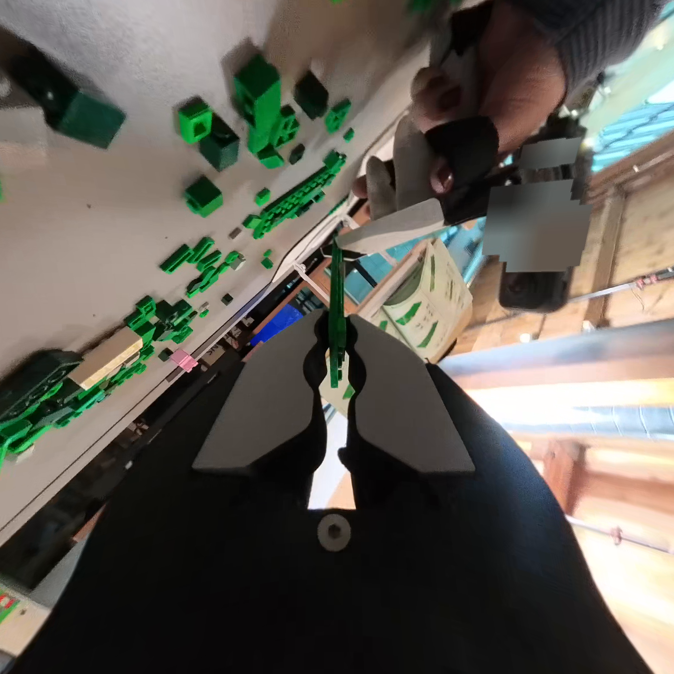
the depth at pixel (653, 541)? 1.83 m.
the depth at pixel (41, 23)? 0.04 m.
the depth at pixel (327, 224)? 0.47 m.
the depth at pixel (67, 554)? 2.79 m.
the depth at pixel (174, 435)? 0.07 m.
